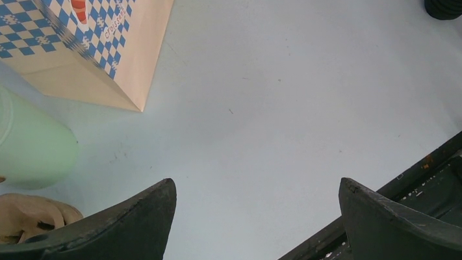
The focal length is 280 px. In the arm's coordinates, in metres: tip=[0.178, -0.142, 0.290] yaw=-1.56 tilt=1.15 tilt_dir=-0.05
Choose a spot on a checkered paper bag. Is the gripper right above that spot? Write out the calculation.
Checkered paper bag: at (77, 40)
Where the gripper would land: (233, 211)
Error right in the image ~ -0.166 m
Error up in the image ~ 0.157 m
Image right, in the arm's axes = (cos(yaw), sin(yaw)) = (cos(-1.56), sin(-1.56)) = (0.011, -1.000)
Image up, in the arm's axes = (-sin(yaw), cos(yaw)) = (1.000, 0.011)
Move = error right * image right + error up * image up = -0.166 * (0.011, -1.000) + 0.157 * (1.000, 0.011) = (0.155, 0.168) m
Goal = tip + move = (0.178, -0.142) + (0.155, 0.168) = (0.333, 0.026) m
Length of the move = sqrt(0.155**2 + 0.168**2) = 0.229 m
Lined up (within 0.02 m)? 0.229 >= 0.02, so no
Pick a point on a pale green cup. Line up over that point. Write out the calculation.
Pale green cup: at (30, 143)
Where the gripper would land: (233, 211)
Error right in the image ~ -0.234 m
Error up in the image ~ 0.069 m
Image right, in the arm's axes = (cos(yaw), sin(yaw)) = (cos(-1.56), sin(-1.56)) = (0.011, -1.000)
Image up, in the arm's axes = (-sin(yaw), cos(yaw)) = (1.000, 0.011)
Move = error right * image right + error up * image up = -0.234 * (0.011, -1.000) + 0.069 * (1.000, 0.011) = (0.066, 0.235) m
Goal = tip + move = (0.178, -0.142) + (0.066, 0.235) = (0.244, 0.093) m
Length of the move = sqrt(0.066**2 + 0.235**2) = 0.244 m
Lined up before moving (within 0.02 m)? 0.244 >= 0.02, so no
